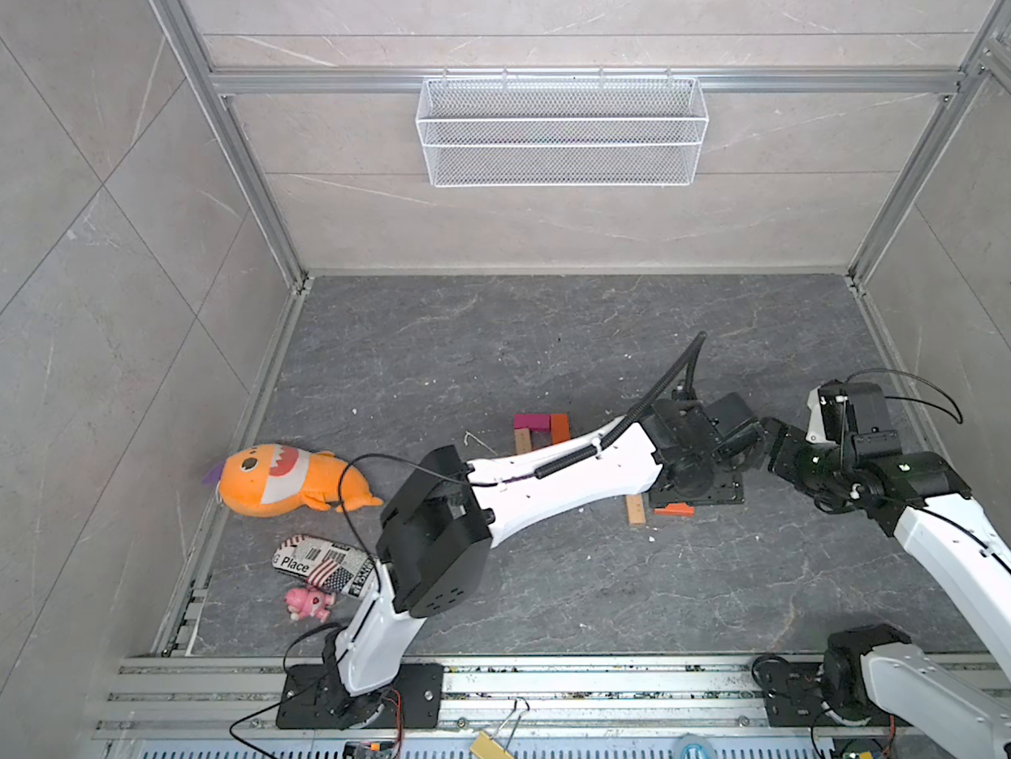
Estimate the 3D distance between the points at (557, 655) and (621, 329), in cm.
57.0
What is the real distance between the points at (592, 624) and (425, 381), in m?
0.49
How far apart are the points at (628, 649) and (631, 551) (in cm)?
12.9
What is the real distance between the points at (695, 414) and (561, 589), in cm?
37.1
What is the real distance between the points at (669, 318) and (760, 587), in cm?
50.2
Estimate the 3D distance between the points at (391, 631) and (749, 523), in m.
0.57
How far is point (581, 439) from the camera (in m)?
0.55
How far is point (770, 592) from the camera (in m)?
0.84
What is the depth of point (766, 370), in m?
1.08
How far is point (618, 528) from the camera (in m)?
0.89
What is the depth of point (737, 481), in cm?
72.9
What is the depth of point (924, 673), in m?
0.58
